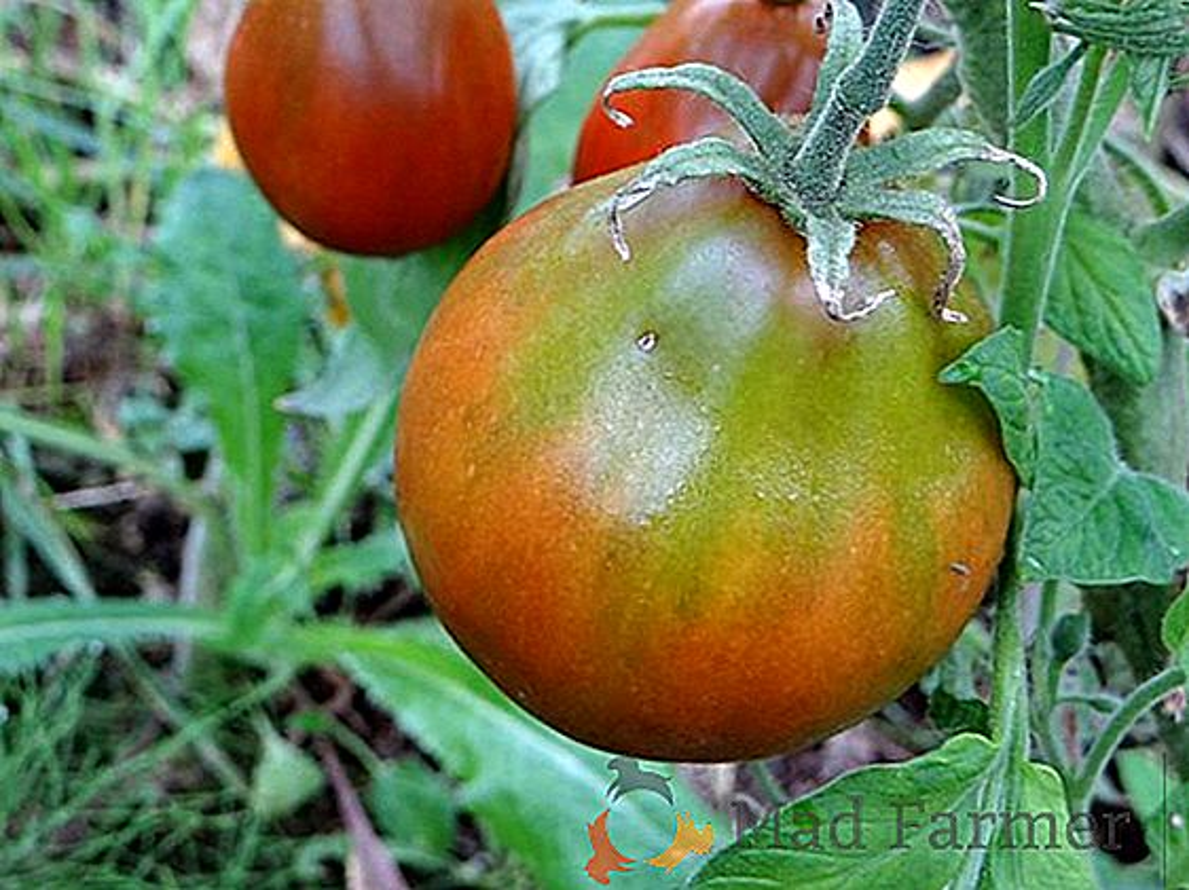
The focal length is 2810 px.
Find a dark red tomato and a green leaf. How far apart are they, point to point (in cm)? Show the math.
Dark red tomato: pixel (697, 474), depth ~ 32.2 cm
Green leaf: pixel (229, 326), depth ~ 60.2 cm
Gap in the image plane ~ 9.4 cm
Depth gap = 60.2 - 32.2 = 28.0 cm
Distance = sqrt(gap in the image plane**2 + depth gap**2) = sqrt(9.4**2 + 28.0**2) = 29.5 cm
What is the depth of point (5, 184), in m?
0.734
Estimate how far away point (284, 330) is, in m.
0.603
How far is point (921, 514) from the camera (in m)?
0.328
